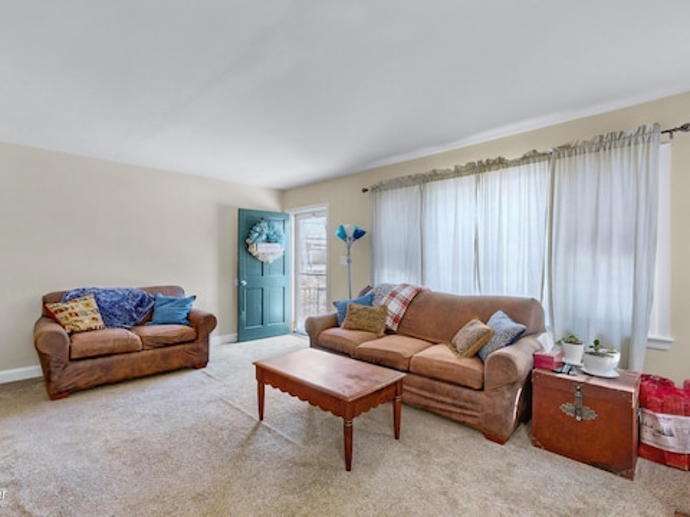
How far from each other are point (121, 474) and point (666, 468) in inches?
124

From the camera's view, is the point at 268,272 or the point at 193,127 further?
the point at 268,272

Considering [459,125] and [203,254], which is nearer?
[459,125]

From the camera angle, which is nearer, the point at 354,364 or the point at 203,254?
the point at 354,364

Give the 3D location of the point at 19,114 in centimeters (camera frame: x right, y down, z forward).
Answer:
(-264, -117, 277)

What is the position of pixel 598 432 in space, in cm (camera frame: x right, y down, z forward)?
(149, 103, 217)

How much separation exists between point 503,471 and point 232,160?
3.82m

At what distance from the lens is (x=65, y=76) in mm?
2207

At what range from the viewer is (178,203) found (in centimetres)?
462

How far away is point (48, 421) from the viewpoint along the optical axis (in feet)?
8.45

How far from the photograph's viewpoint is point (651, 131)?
2.66m

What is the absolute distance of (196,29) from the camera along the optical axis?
1.78m

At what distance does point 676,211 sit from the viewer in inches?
104

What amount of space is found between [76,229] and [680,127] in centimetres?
551

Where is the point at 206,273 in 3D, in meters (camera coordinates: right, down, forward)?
(-1.96, 0.21, 4.91)

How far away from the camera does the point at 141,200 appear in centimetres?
430

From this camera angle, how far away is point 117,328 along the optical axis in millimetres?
3649

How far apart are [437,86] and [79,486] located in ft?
10.6

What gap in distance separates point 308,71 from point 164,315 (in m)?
3.11

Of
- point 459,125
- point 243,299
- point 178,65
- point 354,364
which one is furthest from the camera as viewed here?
point 243,299

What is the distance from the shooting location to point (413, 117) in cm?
299

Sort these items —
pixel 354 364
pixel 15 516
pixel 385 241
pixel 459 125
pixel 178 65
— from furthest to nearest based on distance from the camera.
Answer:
pixel 385 241 → pixel 459 125 → pixel 354 364 → pixel 178 65 → pixel 15 516

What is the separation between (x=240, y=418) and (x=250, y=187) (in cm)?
362
